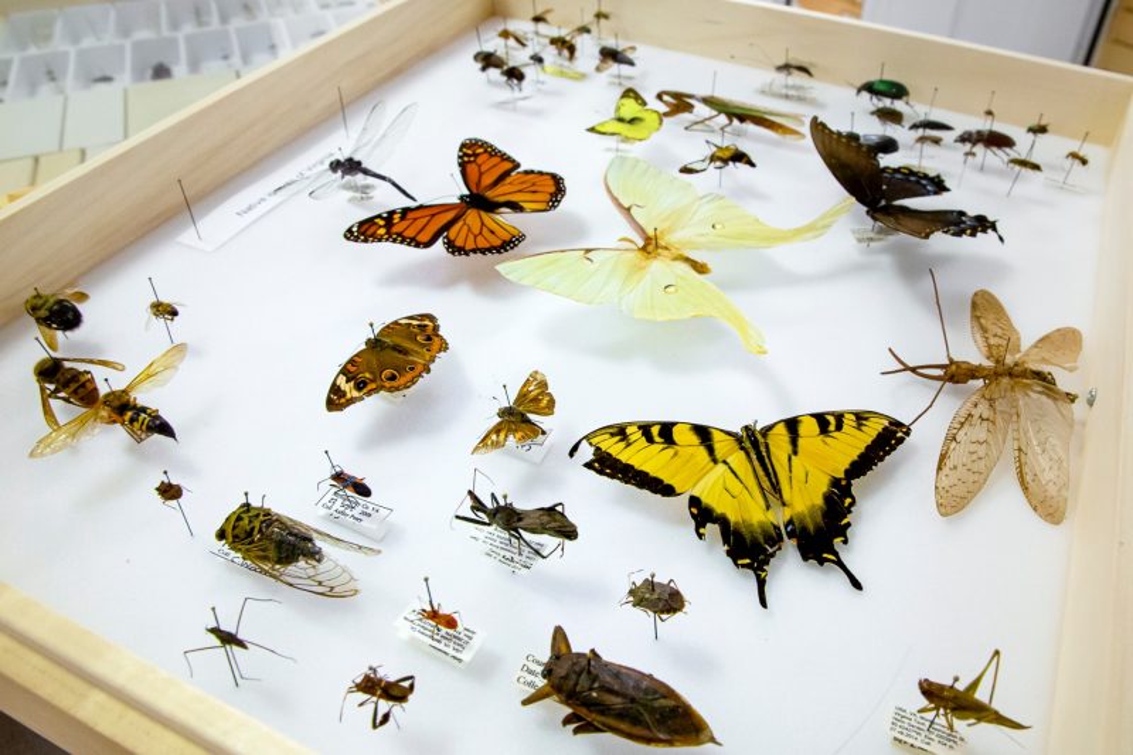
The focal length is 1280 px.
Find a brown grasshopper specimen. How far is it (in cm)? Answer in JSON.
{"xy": [965, 700], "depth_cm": 33.4}
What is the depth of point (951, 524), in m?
0.390
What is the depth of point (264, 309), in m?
0.475
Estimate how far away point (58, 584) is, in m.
0.380
